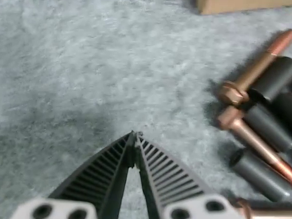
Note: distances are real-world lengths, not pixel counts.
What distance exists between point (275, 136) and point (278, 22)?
0.09 m

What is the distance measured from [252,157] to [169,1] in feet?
0.45

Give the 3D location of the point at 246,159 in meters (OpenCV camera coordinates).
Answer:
(0.065, 0.032, 0.144)

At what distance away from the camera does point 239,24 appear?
176 millimetres

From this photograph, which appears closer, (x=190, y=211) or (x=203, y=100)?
(x=190, y=211)

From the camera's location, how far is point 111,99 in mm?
169

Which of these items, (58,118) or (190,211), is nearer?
(190,211)

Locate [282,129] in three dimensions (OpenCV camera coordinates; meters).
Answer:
(0.090, 0.013, 0.146)

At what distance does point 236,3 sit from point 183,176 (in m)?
0.13

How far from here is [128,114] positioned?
0.17 m

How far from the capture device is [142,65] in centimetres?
17.3

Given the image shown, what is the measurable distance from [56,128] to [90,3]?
107 mm

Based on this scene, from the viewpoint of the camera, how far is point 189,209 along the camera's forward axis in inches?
2.86

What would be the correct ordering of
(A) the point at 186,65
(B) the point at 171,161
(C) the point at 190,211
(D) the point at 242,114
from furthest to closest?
(A) the point at 186,65
(D) the point at 242,114
(B) the point at 171,161
(C) the point at 190,211

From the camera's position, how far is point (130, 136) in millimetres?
129

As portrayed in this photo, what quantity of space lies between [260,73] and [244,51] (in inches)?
0.99

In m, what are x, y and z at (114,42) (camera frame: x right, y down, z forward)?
(-0.026, -0.055, 0.178)

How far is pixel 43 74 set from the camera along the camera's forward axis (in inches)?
6.91

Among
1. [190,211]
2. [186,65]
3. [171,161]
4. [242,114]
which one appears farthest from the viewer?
[186,65]

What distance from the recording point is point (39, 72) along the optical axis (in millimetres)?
176

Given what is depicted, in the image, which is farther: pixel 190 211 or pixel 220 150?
pixel 220 150

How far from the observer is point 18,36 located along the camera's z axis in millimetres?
183

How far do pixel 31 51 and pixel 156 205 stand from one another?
162 mm
